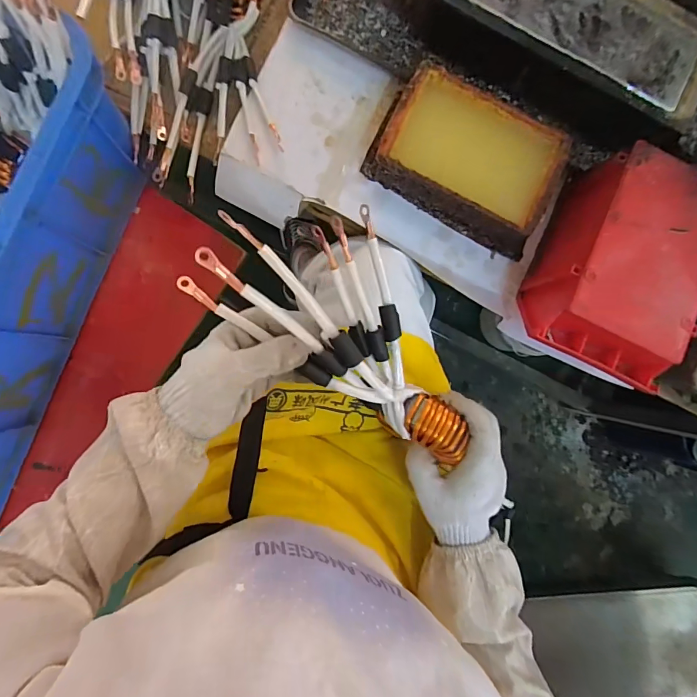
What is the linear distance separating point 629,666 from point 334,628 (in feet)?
5.464

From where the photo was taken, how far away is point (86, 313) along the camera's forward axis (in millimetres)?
552

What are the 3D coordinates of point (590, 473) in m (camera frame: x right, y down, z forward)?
(0.776, 0.399, 1.365)

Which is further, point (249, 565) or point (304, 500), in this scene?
point (304, 500)

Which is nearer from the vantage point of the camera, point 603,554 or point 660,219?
point 660,219

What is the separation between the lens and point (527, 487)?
136.7 cm

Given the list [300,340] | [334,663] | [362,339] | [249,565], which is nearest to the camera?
[334,663]

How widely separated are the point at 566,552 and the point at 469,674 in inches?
55.57

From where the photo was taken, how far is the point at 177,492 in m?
0.341

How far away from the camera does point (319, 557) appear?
0.943 ft

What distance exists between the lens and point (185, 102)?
19.91 inches

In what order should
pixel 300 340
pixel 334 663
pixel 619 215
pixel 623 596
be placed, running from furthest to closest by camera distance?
pixel 623 596, pixel 619 215, pixel 300 340, pixel 334 663

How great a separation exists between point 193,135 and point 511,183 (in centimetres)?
39.7

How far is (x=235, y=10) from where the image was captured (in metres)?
0.480

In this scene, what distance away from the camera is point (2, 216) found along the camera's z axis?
36.9 cm

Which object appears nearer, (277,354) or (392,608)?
(392,608)

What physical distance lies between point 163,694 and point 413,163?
50.0cm

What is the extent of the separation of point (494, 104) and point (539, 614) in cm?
172.4

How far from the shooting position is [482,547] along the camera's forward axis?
0.392 metres

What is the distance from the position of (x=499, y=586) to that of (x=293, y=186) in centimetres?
47.5

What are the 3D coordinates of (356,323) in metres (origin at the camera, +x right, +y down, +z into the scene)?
(0.007, -0.022, 0.364)

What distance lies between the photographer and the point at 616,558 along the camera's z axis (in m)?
1.434

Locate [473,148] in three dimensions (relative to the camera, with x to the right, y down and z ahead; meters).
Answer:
(0.148, -0.239, 0.491)
